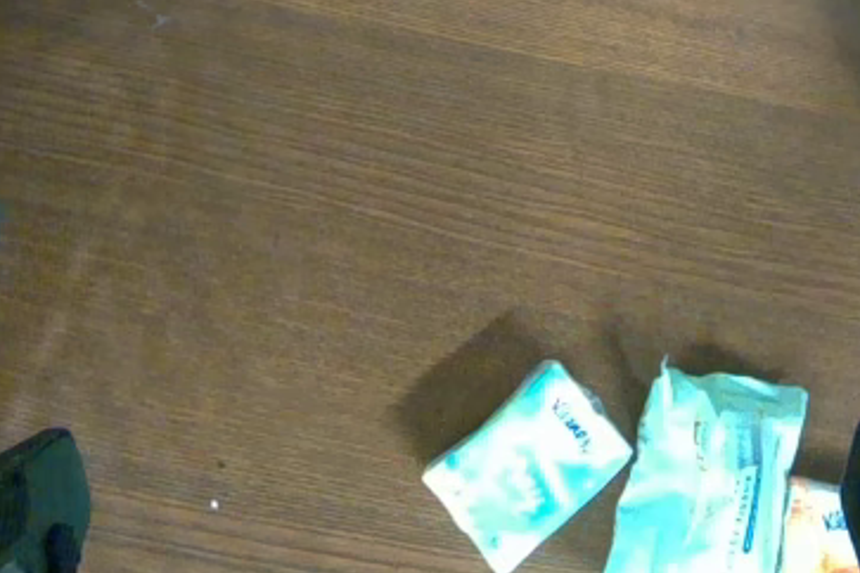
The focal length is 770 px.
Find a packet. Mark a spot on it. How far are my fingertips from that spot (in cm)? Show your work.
Where the fingertips would meet: pixel (463, 467), depth ~ 9.5 cm
Packet: pixel (529, 467), depth ~ 31.7 cm
Ahead = object depth - fingertip depth = 31.7 - 9.5 = 22.2 cm
Right of the fingertips ~ 2.5 cm
Down from the fingertips ~ 7.8 cm
Straight-line distance = sqrt(ahead**2 + right**2 + down**2) = sqrt(22.2**2 + 2.5**2 + 7.8**2) = 23.7 cm
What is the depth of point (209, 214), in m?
0.37
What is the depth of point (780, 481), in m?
0.32
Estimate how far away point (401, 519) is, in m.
0.34
